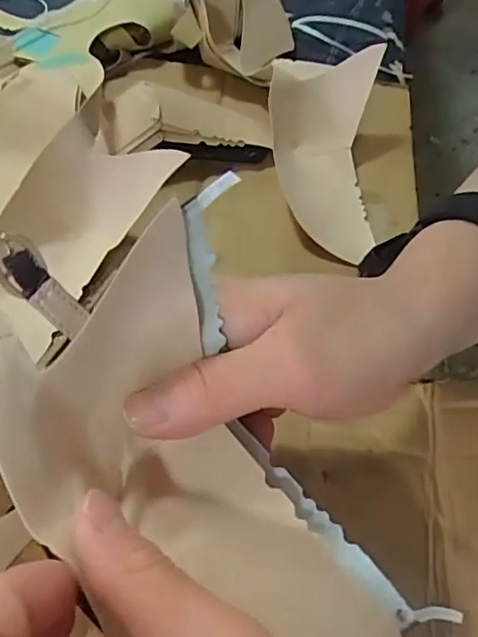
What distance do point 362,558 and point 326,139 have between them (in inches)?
10.93

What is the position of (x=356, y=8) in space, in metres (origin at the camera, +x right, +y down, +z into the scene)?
(0.111, -0.293, 0.520)

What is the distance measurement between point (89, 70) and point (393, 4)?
33.6cm

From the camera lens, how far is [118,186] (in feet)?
1.04

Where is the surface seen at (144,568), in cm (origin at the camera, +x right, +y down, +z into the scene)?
(-2.4, 6.2, 14.2)

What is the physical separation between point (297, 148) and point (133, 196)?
4.91 inches

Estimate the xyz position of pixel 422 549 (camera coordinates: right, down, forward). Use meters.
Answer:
(0.077, 0.097, 0.249)

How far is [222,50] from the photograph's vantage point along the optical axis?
1.453 ft

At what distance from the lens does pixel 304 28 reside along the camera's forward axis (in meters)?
0.47

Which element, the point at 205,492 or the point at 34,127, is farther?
the point at 34,127

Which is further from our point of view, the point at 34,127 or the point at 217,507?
the point at 34,127

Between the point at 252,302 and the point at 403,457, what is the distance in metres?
0.13

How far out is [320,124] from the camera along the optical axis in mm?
379

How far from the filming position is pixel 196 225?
0.17 meters

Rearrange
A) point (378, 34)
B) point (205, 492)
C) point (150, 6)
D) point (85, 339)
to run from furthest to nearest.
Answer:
1. point (378, 34)
2. point (150, 6)
3. point (205, 492)
4. point (85, 339)

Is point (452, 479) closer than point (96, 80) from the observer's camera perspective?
Yes

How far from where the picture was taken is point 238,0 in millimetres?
448

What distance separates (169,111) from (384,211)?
151mm

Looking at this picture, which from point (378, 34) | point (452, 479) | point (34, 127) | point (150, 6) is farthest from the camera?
point (378, 34)

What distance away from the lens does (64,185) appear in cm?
31.4

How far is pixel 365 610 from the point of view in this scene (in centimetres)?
18.1

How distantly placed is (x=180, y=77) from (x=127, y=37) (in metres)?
0.05

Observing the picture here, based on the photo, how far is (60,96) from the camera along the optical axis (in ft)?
1.11
